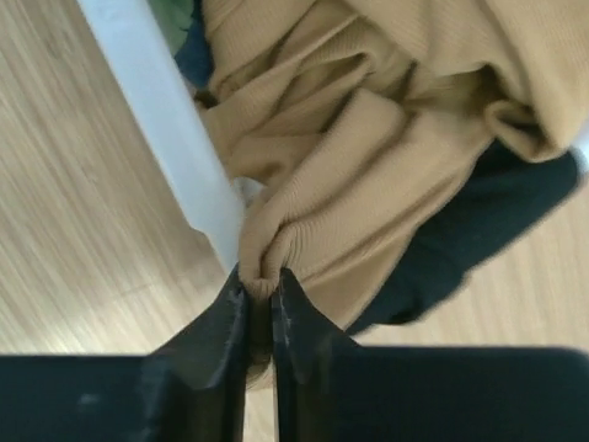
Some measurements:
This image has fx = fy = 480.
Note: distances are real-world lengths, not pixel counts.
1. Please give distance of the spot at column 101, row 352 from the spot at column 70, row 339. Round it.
2cm
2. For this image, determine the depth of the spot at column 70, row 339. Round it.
24cm
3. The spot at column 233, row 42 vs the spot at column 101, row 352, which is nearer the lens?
the spot at column 233, row 42
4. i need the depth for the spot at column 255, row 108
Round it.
16cm
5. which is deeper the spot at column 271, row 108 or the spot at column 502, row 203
the spot at column 502, row 203
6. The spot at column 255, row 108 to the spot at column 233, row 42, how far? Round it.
2cm
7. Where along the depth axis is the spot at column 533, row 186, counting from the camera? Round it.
21cm
